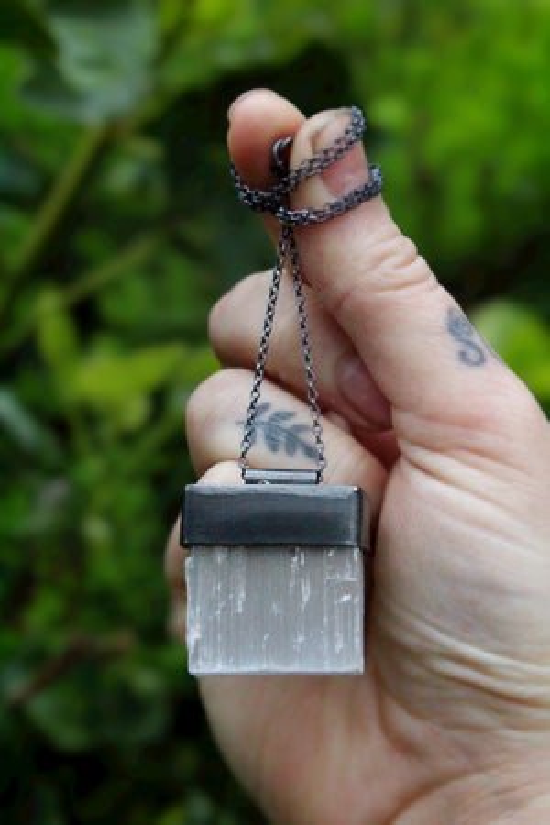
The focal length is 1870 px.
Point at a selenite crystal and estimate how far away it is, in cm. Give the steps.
Position in the image: (275, 609)
Edges: (187, 609), (363, 609)
Apparent size = 363 − 187 = 176 px
True size ≈ 2.7 cm
Distance = focal length × true size / apparent size = 1870 × 2.7 / 176 = 28.7 cm
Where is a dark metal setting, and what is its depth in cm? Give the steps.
Position in the image: (275, 516)
Edges: (182, 514), (369, 516)
Apparent size = √((369 − 182)² + (516 − 514)²) = 187 px
True size ≈ 2.8 cm
Distance = focal length × true size / apparent size = 1870 × 2.8 / 187 = 28.0 cm
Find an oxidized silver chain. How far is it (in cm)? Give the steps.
Position in the image: (290, 253)
Edges: (242, 473), (352, 107)
Apparent size = √((352 − 242)² + (473 − 107)²) = 382 px
True size ≈ 6.2 cm
Distance = focal length × true size / apparent size = 1870 × 6.2 / 382 = 30.4 cm
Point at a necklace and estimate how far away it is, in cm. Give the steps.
Position in the image: (281, 514)
Edges: (264, 668), (352, 107)
Apparent size = √((352 − 264)² + (668 − 107)²) = 568 px
True size ≈ 8.7 cm
Distance = focal length × true size / apparent size = 1870 × 8.7 / 568 = 28.6 cm
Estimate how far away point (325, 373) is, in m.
0.328
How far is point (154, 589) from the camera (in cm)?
40.1
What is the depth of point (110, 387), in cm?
39.2
